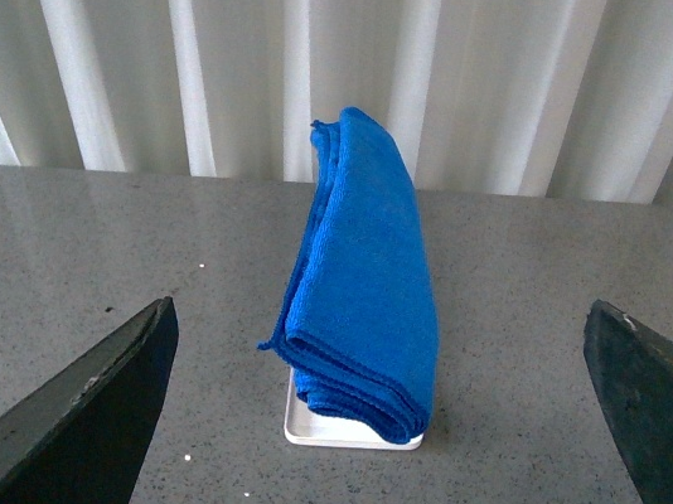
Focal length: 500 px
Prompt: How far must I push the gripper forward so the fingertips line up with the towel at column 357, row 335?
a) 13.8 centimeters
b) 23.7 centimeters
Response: a

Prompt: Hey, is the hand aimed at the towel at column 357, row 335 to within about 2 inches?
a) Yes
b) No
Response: b

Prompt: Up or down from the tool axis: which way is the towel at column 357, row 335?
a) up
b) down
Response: b

